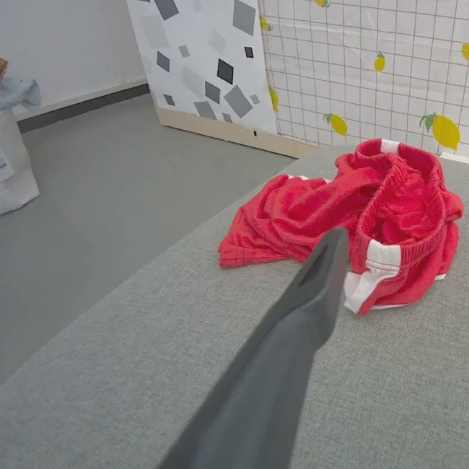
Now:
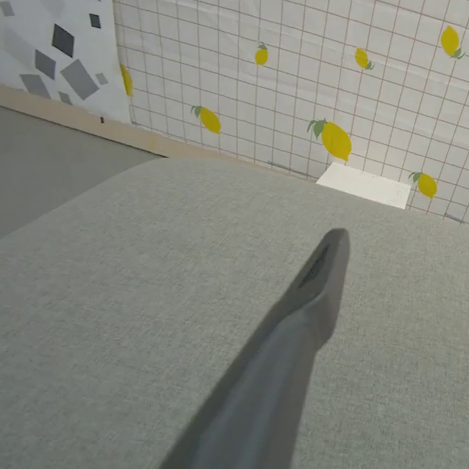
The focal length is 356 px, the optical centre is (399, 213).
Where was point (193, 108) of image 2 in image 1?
[325, 116]
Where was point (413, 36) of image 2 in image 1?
out of view
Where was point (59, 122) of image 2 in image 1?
[222, 138]
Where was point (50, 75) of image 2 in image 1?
[216, 100]
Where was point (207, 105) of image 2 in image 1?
[336, 112]
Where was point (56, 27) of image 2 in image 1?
[220, 61]
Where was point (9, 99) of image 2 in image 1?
[186, 123]
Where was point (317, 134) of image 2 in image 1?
[428, 127]
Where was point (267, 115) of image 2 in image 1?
[384, 114]
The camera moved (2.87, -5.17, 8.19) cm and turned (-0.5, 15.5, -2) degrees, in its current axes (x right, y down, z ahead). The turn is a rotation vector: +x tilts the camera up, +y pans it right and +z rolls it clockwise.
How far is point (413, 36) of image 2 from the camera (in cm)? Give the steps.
Match in image 1: out of view, so can't triangulate
Depth ~ 76.6 cm
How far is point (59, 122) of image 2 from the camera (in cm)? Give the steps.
Match in image 1: (222, 138)
Lens distortion: too large to triangulate
Depth ~ 101.2 cm
